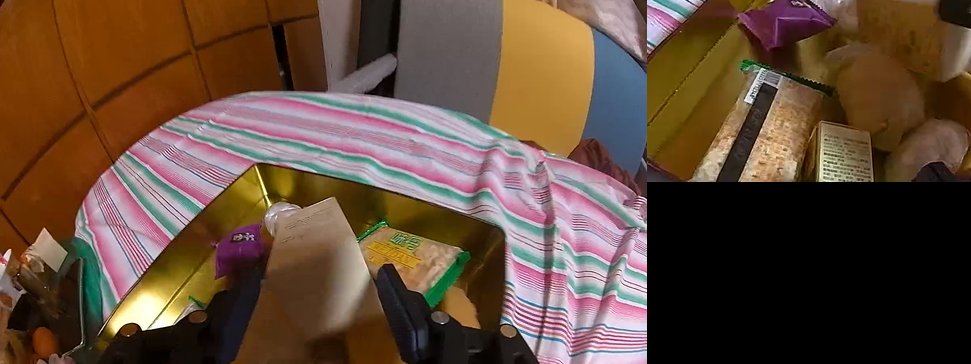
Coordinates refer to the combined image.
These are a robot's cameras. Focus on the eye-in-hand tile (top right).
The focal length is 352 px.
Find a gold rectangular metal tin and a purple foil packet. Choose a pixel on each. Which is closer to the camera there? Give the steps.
Gold rectangular metal tin: at (663, 78), depth ≈ 19.2 cm
Purple foil packet: at (783, 21), depth ≈ 25.7 cm
Comparison: 19.2 < 25.7
Closer: gold rectangular metal tin
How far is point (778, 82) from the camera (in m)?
0.211
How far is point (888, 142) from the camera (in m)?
0.196
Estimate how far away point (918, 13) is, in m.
0.206
